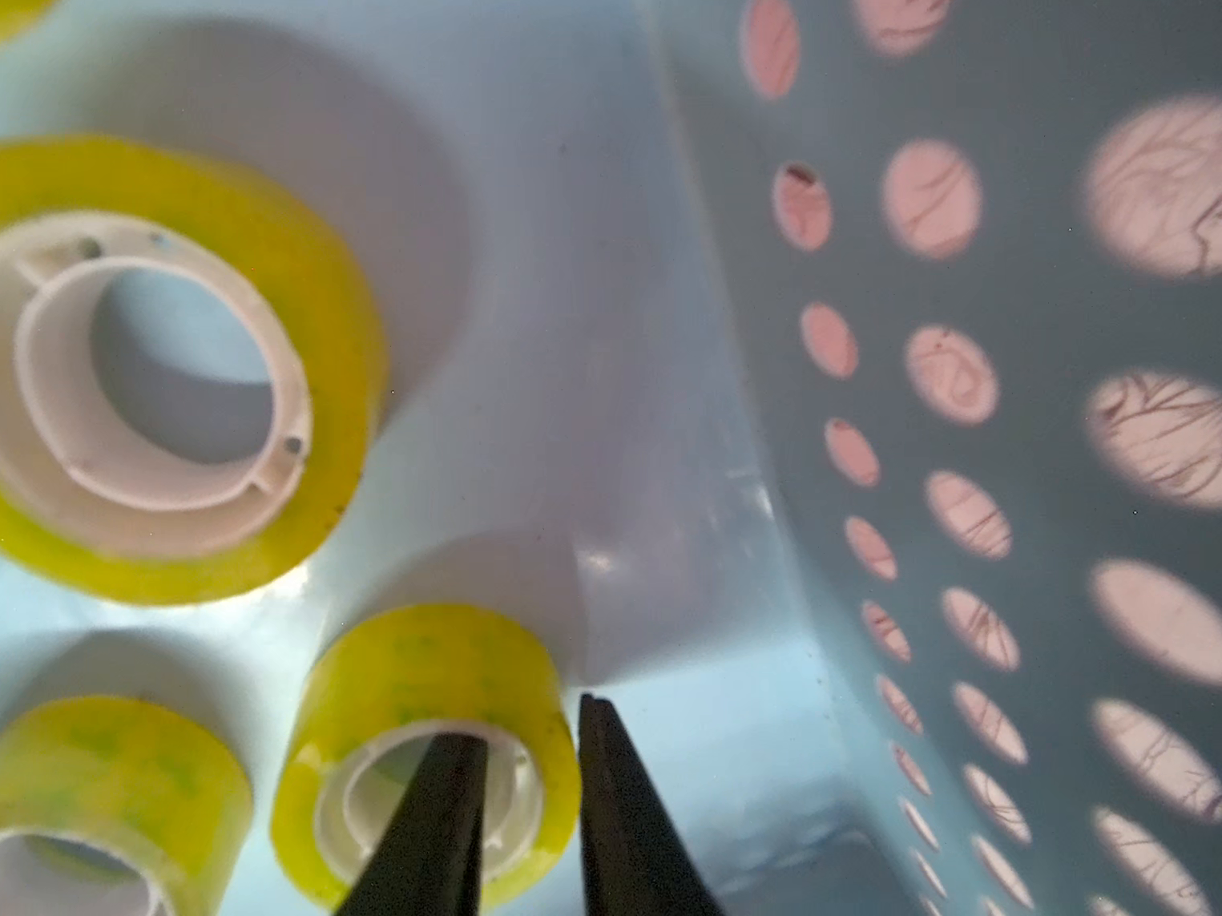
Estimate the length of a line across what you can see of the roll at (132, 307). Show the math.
Actual size ≈ 4.9 cm
Edges: (68, 584), (169, 153)
Apparent size = √((169 - 68)² + (584 - 153)²) = 443 px
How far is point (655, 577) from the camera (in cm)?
9.6
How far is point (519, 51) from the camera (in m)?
0.067
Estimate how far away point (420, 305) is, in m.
0.075
